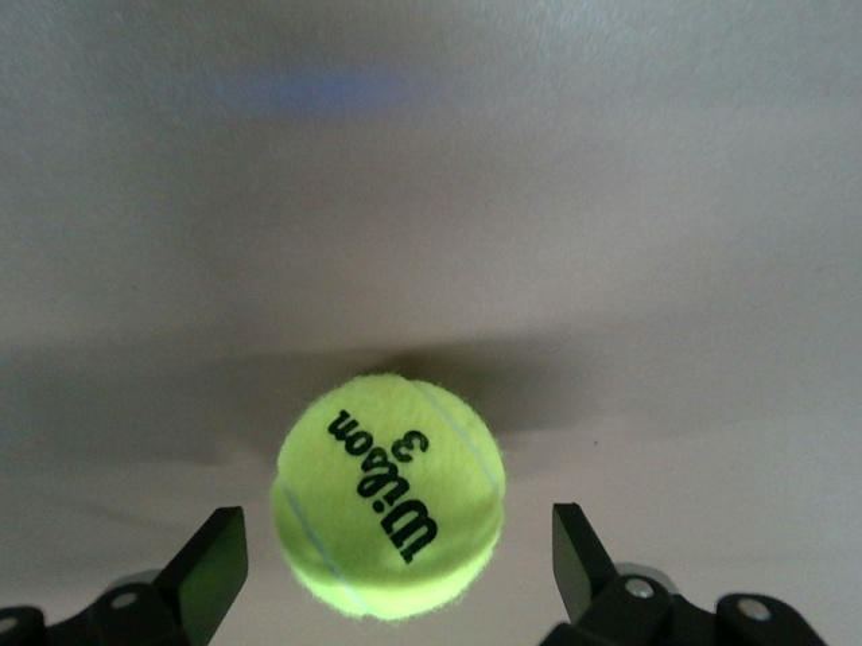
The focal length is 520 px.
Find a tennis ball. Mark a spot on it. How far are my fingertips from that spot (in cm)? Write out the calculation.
Where the fingertips would meet: pixel (399, 514), depth ~ 16.4 cm
Tennis ball: pixel (387, 491), depth ~ 12.8 cm
Ahead = object depth - fingertip depth = 12.8 - 16.4 = -3.6 cm
Right of the fingertips ~ -0.1 cm
Down from the fingertips ~ -1.9 cm
Distance = sqrt(ahead**2 + right**2 + down**2) = sqrt((-3.6)**2 + (-0.1)**2 + (-1.9)**2) = 4.1 cm
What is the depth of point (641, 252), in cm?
15.4
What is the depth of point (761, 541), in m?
0.233
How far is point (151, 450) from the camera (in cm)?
18.2
